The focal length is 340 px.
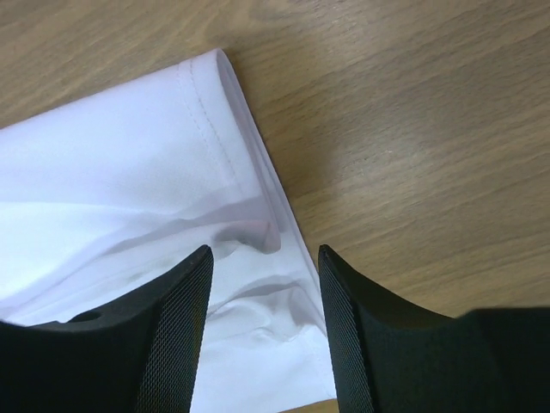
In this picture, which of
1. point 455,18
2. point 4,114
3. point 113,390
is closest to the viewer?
point 113,390

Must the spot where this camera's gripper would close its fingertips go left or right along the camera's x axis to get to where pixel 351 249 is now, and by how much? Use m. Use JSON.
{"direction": "right", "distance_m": 0.048}

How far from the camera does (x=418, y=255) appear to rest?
0.621ft

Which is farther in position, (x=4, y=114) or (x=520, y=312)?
(x=4, y=114)

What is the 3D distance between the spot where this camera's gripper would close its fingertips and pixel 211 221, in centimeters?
4.7

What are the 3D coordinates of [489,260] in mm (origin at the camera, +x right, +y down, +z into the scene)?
(120, 29, 189)

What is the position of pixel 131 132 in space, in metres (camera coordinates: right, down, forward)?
(-0.069, -0.036, 0.160)

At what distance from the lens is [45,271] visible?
7.83 inches

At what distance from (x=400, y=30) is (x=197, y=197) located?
12.5cm

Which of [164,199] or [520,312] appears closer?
[520,312]

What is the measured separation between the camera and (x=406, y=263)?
0.192m

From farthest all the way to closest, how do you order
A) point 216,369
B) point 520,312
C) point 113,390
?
1. point 216,369
2. point 113,390
3. point 520,312

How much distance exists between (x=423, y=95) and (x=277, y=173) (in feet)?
0.259

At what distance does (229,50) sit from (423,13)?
0.283 feet

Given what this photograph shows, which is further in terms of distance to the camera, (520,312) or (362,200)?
(362,200)

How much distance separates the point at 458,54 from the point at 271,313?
0.165 meters

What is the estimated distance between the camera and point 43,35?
6.04 inches

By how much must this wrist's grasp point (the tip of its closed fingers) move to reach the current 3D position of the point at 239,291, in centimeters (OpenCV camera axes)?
(-1.6, 2.9, 5.0)

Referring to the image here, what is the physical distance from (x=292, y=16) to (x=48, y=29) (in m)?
0.111

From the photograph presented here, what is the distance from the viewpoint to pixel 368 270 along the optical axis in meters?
0.194

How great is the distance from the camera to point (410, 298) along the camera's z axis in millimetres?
200

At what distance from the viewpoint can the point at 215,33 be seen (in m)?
0.150

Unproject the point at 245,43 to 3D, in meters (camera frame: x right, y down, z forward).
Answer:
(-0.014, -0.074, 0.152)

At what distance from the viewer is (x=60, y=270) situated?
0.650ft

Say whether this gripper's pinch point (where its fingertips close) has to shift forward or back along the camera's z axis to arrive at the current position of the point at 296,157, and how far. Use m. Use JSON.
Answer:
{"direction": "forward", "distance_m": 0.022}

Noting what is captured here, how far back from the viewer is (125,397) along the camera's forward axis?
68 mm

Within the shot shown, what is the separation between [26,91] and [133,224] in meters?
0.082
